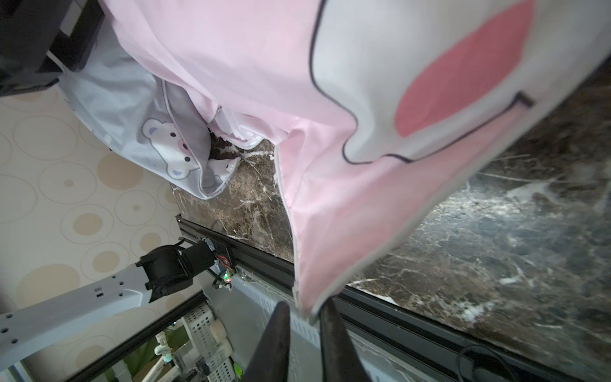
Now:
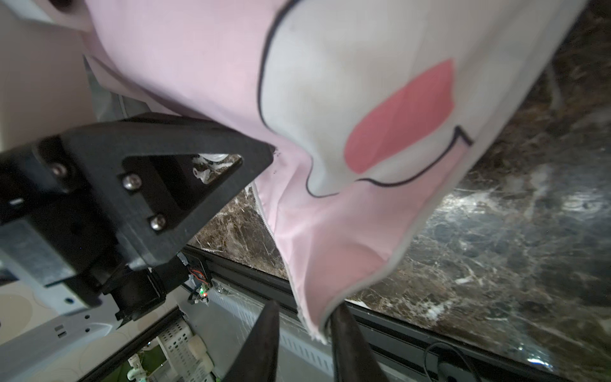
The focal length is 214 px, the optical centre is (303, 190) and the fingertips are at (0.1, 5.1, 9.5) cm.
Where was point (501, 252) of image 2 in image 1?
[559, 250]
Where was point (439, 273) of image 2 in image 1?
[481, 271]
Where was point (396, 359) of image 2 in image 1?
[424, 361]
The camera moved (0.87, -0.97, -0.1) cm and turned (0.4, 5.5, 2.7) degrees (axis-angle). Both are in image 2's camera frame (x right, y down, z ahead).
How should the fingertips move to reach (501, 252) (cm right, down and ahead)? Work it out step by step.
Match in image 1: (559, 250)
Lens distortion: small
Corrected for the turn = (559, 250) rotated by (-0.4, -5.5, -2.7) degrees = (517, 235)
Disparity in y = 235 - 252 = -17 px
Pixels from centre = 235 - 190 = 45 px
Depth = (focal length · move down - pixels from centre · move ahead) / disparity = (214 · (-0.97) - 45 · (-0.1)) / (-17) = (-207.58 - (-4.5)) / (-17) = -203.08 / (-17) = 11.9 cm
Right of the camera ≈ 11.0 cm
Down from the camera ≈ 3.2 cm
Offset = (right, down, depth) - fingertips = (11.0, 3.2, 11.9) - (0.1, 5.1, 9.5) = (10.9, -1.9, 2.4) cm
Is that point where the fingertips would close? no
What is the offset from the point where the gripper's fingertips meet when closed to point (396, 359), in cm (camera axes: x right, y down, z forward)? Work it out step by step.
Match in image 1: (424, 361)
Lens distortion: small
Corrected for the turn = (424, 361) rotated by (-0.4, -5.5, -2.7) degrees = (406, 350)
Disparity in x = 406 - 396 = 10 px
Pixels from centre = 406 - 303 = 103 px
Depth = (focal length · move right - pixels from centre · move ahead) / disparity = (214 · 0.87 - 103 · (-0.1)) / 10 = (186.18 - (-10.3)) / 10 = 196.48 / 10 = 19.6 cm
Right of the camera ≈ 8.6 cm
Down from the camera ≈ 14.5 cm
Offset = (right, down, depth) - fingertips = (8.6, 14.5, 19.6) - (0.1, 5.1, 9.5) = (8.5, 9.4, 10.1) cm
Is that point where the fingertips would close? no
